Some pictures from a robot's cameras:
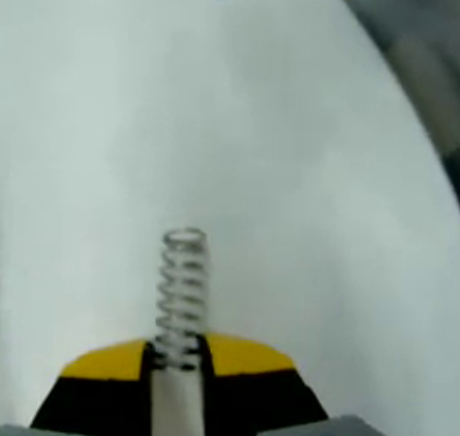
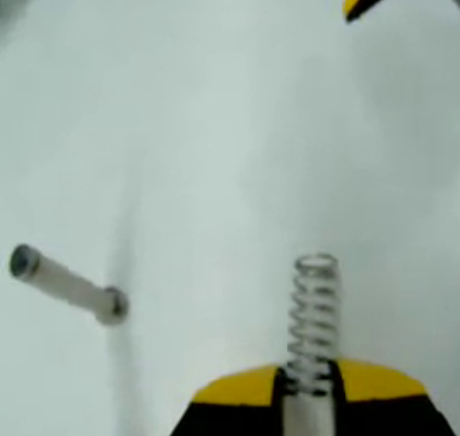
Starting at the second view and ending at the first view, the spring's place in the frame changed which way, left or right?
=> left
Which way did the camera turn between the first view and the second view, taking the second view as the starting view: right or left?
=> right
